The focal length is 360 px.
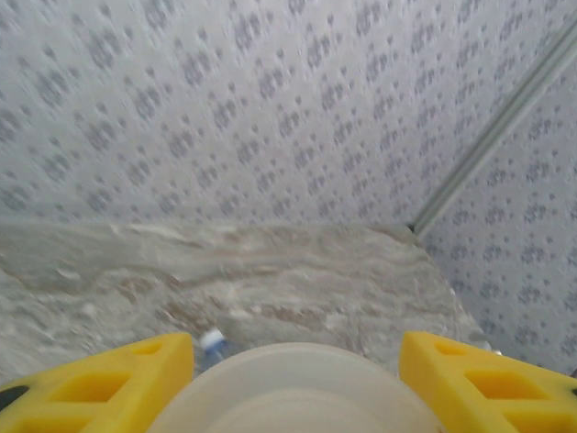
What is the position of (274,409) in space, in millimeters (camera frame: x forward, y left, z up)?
(70, 3, -38)

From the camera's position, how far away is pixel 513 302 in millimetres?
770

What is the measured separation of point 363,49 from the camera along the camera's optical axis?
571 millimetres

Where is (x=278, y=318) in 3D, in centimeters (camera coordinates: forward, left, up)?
(60.3, 1.7, -17.1)

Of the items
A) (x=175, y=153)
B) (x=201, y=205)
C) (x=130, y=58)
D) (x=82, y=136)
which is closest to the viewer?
(x=130, y=58)

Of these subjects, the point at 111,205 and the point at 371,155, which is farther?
the point at 371,155

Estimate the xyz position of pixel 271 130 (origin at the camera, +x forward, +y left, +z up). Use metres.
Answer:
(0.623, 0.030, 0.148)

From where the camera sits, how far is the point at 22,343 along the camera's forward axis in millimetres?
446

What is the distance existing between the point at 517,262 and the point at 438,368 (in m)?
0.838

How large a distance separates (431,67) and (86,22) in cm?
54.2

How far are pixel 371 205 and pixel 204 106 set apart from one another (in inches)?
19.17

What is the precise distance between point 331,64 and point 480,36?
28.5cm

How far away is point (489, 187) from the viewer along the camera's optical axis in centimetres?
82.2

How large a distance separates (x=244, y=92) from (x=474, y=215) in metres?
0.624

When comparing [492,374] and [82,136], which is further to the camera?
[82,136]

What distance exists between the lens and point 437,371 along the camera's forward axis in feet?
0.230

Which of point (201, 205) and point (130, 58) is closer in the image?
point (130, 58)

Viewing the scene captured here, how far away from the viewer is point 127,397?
0.200 ft

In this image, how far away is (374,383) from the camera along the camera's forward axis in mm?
73

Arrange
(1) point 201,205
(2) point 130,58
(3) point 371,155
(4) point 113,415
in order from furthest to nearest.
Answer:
1. (3) point 371,155
2. (1) point 201,205
3. (2) point 130,58
4. (4) point 113,415

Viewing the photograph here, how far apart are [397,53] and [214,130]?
0.331 meters

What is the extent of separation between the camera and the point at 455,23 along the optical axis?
59.0 centimetres

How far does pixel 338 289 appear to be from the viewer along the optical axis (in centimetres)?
70.0
